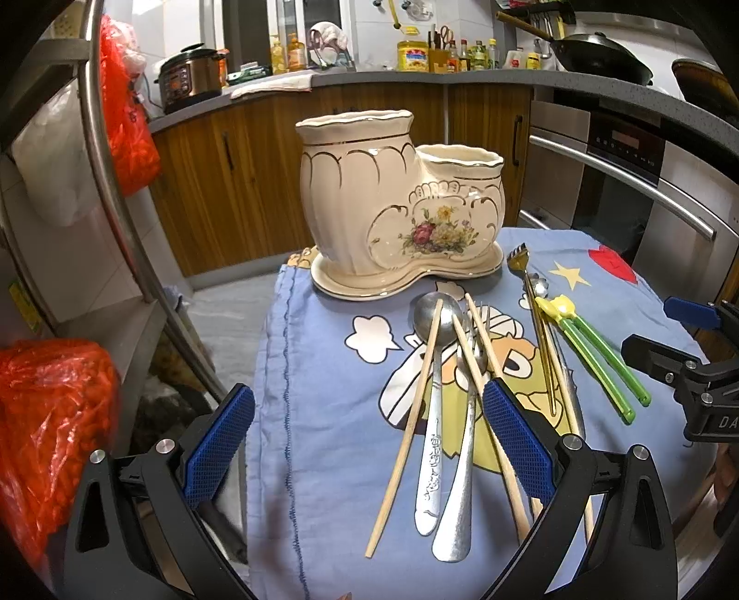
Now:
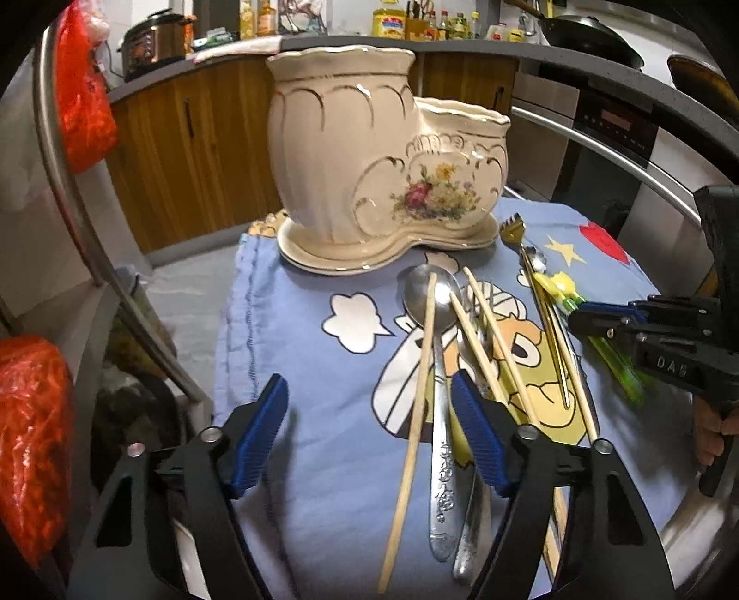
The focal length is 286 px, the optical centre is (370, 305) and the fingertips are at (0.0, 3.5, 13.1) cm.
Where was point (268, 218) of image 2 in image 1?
[304, 251]
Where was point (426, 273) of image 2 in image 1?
[433, 299]
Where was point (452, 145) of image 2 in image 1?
[450, 189]
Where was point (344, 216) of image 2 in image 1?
[361, 253]
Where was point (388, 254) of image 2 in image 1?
[402, 282]
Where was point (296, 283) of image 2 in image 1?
[325, 307]
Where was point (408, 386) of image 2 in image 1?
[410, 390]
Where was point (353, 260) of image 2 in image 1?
[373, 288]
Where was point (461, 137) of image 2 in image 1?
[457, 182]
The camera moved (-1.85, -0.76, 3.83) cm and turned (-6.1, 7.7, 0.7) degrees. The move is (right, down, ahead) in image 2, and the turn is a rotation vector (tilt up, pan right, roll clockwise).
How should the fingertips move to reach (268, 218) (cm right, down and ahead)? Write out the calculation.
Same point in image 1: (304, 251)
Lens distortion: small
With the camera's turn undone = (304, 251) rotated by (6.1, -7.7, -0.7) degrees = (259, 217)
Disparity in x = 259 - 268 = -9 px, too small to triangulate
Depth by eye: about 25.0 cm
Right of the camera: about -9.7 cm
Down from the camera: about -8.3 cm
From the fingertips = (right, down, depth) - fingertips = (-9.7, -8.3, 25.0) - (0.0, 3.5, 13.1) = (-9.7, -11.8, 11.9) cm
Would closing now pinch that exact spot? no
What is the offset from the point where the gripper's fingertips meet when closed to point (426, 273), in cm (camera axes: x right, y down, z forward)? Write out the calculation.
Same point in image 1: (433, 299)
Lens distortion: small
With the camera's turn undone = (433, 299) rotated by (6.1, -7.7, -0.7) degrees = (394, 268)
Disparity in x = 394 - 426 = -32 px
Pixels from centre = 394 - 370 = 24 px
Depth = (focal length * move right - pixels from centre * move ahead) / disparity = (286 * (-1.85) - 24 * 3.83) / (-32) = (-529.1 - 91.92) / (-32) = -621.02 / (-32) = 19.4 cm
Right of the camera = (x - centre x) * depth / focal length = (426 - 370) * 19.4 / 286 = 3.8 cm
Down from the camera = (y - centre y) * depth / focal length = (273 - 305) * 19.4 / 286 = -2.2 cm
From the fingertips = (right, down, depth) - fingertips = (3.8, -2.2, 19.4) - (0.0, 3.5, 13.1) = (3.8, -5.7, 6.3) cm
Would closing now pinch that exact spot? no
